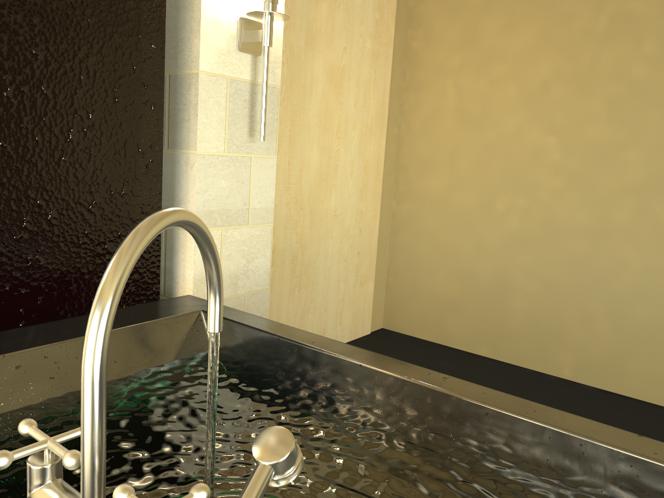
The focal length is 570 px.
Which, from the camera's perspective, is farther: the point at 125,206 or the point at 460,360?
the point at 460,360

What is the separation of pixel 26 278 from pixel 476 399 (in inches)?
55.6

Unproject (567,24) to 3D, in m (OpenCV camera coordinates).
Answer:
(1.36, -1.25, 3.33)

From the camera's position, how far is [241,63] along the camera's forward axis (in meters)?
2.37

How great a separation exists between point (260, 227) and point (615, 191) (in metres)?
2.04

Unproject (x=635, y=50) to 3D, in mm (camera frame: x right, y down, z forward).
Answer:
(1653, -1030, 3129)

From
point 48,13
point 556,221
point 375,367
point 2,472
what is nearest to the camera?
point 2,472

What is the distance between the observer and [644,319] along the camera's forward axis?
3212 mm

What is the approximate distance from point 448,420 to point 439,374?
0.42ft

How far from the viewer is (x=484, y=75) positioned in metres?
3.65

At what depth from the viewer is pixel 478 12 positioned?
3.64 metres

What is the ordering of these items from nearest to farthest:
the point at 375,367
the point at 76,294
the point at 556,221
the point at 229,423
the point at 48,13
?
the point at 229,423, the point at 375,367, the point at 48,13, the point at 76,294, the point at 556,221

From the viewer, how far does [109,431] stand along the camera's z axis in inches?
49.7

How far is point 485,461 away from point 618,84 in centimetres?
268

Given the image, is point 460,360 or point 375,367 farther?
point 460,360

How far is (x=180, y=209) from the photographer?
1.91 ft

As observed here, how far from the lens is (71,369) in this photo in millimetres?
1460

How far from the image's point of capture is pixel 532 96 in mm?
3484

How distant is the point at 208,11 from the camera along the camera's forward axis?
7.22ft

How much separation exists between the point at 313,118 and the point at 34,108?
1752mm

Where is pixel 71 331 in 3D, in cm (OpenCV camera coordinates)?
(-70, 24, 155)

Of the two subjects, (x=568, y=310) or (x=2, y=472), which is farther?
(x=568, y=310)

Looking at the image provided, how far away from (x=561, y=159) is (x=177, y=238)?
7.56 ft
